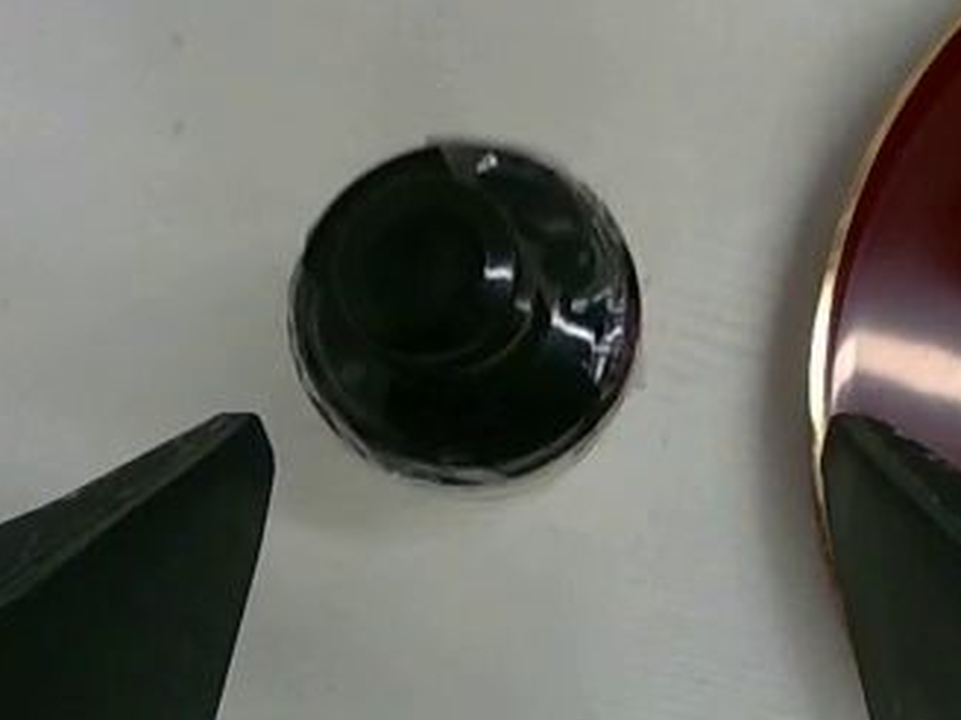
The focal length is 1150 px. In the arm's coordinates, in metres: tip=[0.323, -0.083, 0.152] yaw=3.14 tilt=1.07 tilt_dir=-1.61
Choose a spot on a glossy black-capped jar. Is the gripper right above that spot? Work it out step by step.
Glossy black-capped jar: at (461, 308)
Going straight down, the gripper lands at: (538, 457)
Gap right in the image ≈ -0.011 m
Gap up in the image ≈ 0.019 m
Image right, in the arm's axes = (cos(yaw), sin(yaw)) = (cos(3.14), sin(3.14)) = (-1.000, 0.002)
Image up, in the arm's axes = (-sin(yaw), cos(yaw)) = (-0.002, -1.000)
Move = gap right × image right + gap up × image up = -0.011 × (-1.000, 0.002) + 0.019 × (-0.002, -1.000) = (0.011, -0.019) m
Target = tip + move = (0.323, -0.083) + (0.011, -0.019) = (0.334, -0.102) m
Length of the move = √(0.011² + (-0.019)²) = 0.022 m
Lined up (within 0.02 m)? 0.022 ≥ 0.02, so no
